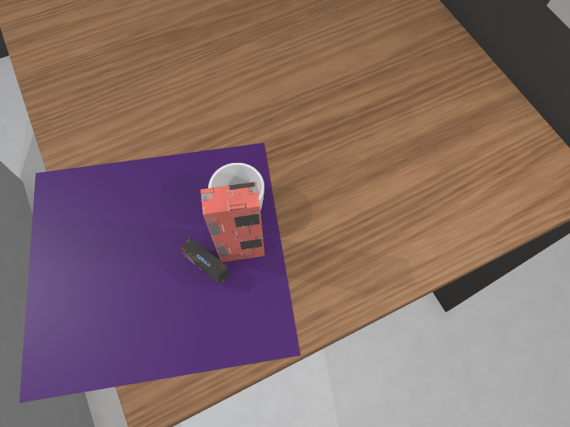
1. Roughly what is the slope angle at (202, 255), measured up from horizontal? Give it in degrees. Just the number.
0
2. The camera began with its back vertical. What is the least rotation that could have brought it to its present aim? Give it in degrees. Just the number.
66
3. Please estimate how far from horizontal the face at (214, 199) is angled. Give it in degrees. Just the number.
0
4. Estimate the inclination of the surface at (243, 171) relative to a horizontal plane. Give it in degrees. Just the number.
86
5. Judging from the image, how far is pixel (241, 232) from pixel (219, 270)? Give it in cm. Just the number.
8
